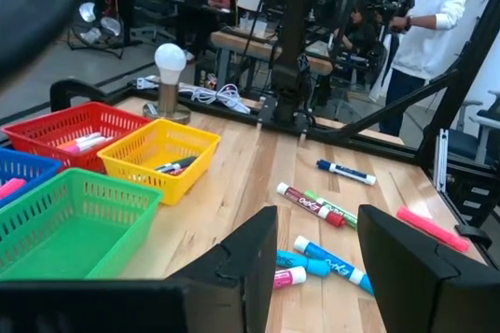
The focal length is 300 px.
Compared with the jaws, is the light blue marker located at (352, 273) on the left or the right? right
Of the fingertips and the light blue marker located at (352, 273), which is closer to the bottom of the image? the light blue marker located at (352, 273)
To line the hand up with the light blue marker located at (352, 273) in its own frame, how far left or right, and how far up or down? 6.1 cm to the right; 19.0 cm down
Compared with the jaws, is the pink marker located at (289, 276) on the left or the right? left
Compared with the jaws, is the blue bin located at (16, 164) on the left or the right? left
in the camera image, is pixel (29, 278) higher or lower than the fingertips lower
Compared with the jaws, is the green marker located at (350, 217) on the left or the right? right
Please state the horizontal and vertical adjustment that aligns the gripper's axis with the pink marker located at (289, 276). 1.5 cm to the left; 17.5 cm down
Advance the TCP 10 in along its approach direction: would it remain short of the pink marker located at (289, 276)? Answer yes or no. no
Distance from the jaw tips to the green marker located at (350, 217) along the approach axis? 31.9 cm
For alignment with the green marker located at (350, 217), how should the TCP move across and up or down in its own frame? 7.8 cm to the right; 17.8 cm down
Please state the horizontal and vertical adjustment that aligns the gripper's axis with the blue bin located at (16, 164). 33.0 cm to the left; 5.8 cm down
